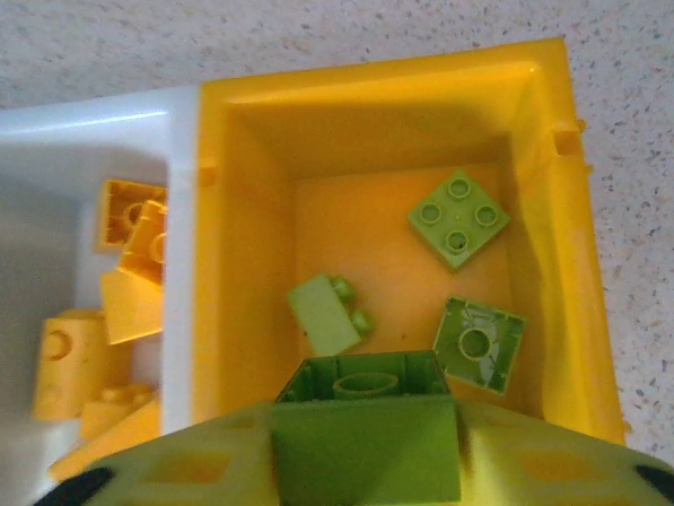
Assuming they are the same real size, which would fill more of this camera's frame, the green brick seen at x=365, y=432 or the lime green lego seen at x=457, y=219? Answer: the green brick
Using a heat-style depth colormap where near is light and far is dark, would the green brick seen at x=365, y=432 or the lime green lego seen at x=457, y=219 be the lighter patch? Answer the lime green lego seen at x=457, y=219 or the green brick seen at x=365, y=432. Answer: the green brick
